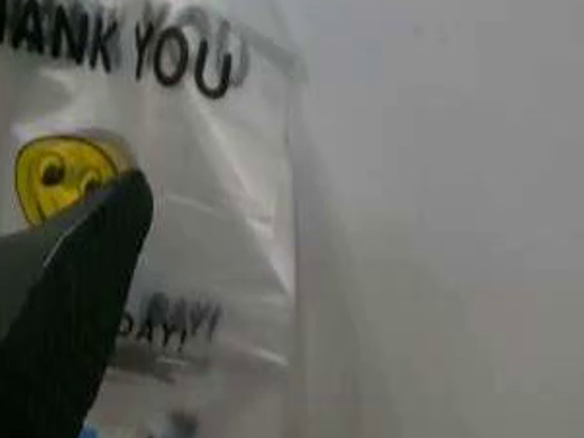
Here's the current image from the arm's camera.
- Estimate the distance between the camera and the spot at pixel x=18, y=192. No need to be exact.
- 0.48 m
- Estimate the distance between the camera and the spot at pixel x=538, y=212. No need to be exact.
- 0.43 m
- Estimate the distance between the camera and the spot at pixel x=202, y=256. No need to be exact.
- 0.42 m
- Estimate the distance between the camera and the spot at pixel x=445, y=70. No need to be exact.
- 0.43 m
- Estimate the distance between the camera and the spot at pixel x=394, y=128. No need to be exact.
- 0.44 m
- Estimate the distance between the camera and the spot at pixel x=16, y=39. No need to be exact.
- 0.47 m
- Work out how far the spot at pixel x=119, y=394 is from the camera's viewpoint. No need to be exact.
- 0.45 m
- Give me the direct distance from the spot at pixel x=445, y=70 to the spot at pixel x=538, y=212. No need to be exact.
- 0.10 m
